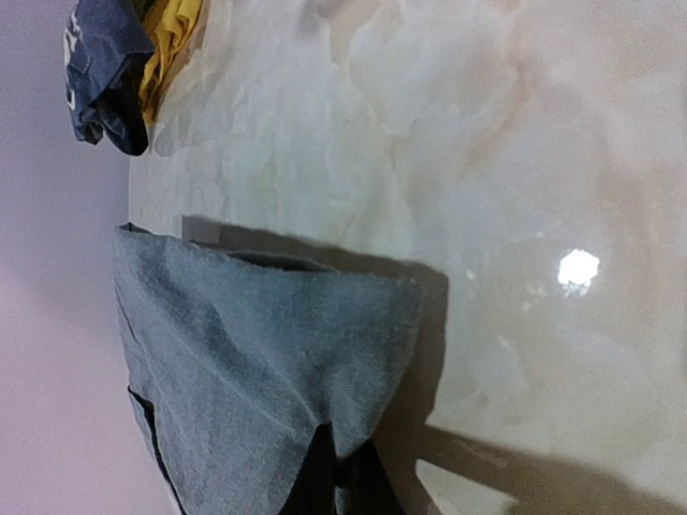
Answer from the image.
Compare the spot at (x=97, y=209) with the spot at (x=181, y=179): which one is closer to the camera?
spot at (x=181, y=179)
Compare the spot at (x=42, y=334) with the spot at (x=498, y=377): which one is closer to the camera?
spot at (x=498, y=377)
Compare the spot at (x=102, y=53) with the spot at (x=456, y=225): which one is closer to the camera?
spot at (x=456, y=225)
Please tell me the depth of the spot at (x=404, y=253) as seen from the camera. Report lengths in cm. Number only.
8.7
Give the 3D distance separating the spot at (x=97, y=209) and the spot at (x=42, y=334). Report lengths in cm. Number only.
21.7
